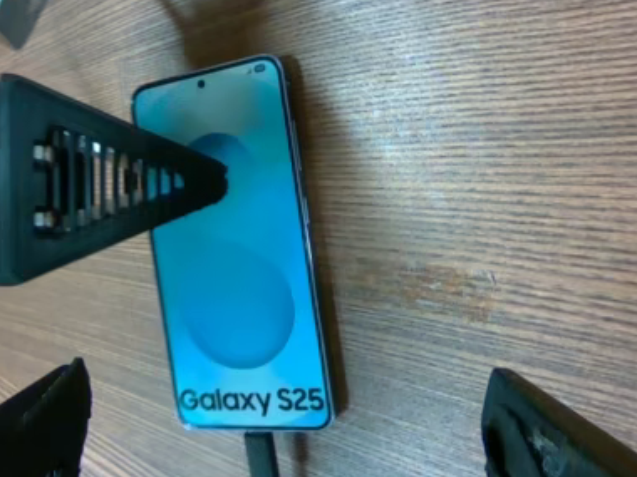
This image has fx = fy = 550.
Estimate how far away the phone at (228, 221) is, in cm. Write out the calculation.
True span ≈ 14.4 cm
Edge pixels: (207, 70), (257, 426)
Span in pixels = √((257 − 207)² + (426 − 70)²) = 359 px
Depth = focal length × true span / span in pixels = 550 × 14.4 / 359 = 22.1 cm
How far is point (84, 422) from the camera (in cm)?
9.4
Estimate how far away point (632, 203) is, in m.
0.143
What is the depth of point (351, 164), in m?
0.198
